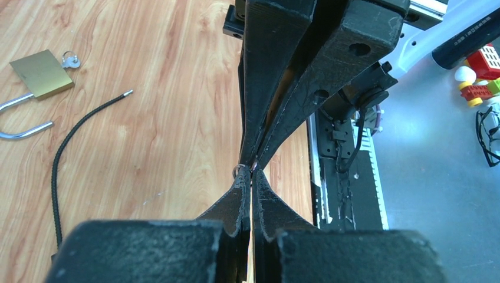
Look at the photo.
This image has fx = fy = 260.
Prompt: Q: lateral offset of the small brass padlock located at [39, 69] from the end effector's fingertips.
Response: left: 30.2 cm

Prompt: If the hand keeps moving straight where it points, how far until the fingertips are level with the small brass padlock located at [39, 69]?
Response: 22.3 cm

